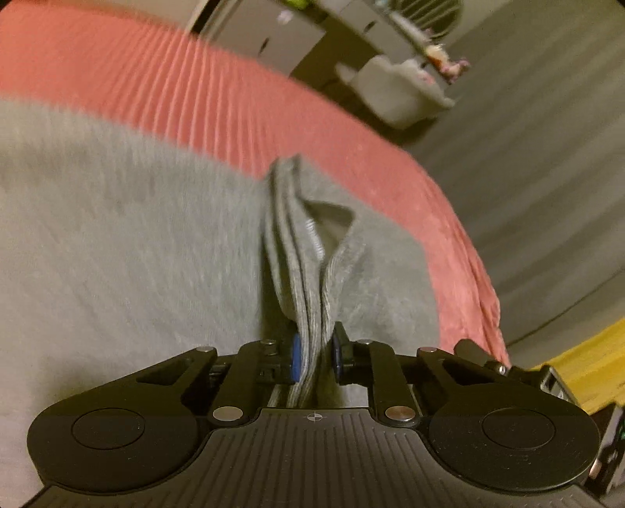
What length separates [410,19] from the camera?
4.192ft

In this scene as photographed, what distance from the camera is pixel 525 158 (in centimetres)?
102.7

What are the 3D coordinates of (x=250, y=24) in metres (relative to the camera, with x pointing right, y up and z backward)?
(-0.293, 1.051, -0.963)

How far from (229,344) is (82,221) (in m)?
0.116

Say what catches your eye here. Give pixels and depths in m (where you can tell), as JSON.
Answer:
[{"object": "pink ribbed bedspread", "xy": [219, 102], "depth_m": 0.296}, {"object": "pants", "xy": [309, 281]}]

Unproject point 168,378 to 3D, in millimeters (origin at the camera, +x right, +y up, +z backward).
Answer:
(-46, -37, -76)

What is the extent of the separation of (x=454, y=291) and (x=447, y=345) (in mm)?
128

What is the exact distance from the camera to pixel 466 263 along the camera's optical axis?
56.1cm

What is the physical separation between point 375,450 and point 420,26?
210.0 cm

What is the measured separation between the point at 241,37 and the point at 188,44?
0.982 metres

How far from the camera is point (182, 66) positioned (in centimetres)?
28.6

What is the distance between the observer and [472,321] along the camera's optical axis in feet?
1.483

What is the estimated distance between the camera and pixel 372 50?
121.6cm

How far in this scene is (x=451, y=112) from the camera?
138.6cm

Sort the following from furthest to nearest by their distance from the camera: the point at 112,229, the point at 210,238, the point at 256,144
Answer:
1. the point at 256,144
2. the point at 210,238
3. the point at 112,229

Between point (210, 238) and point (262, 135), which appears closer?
point (210, 238)

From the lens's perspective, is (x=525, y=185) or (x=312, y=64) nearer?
(x=525, y=185)

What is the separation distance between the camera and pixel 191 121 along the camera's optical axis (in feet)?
0.817
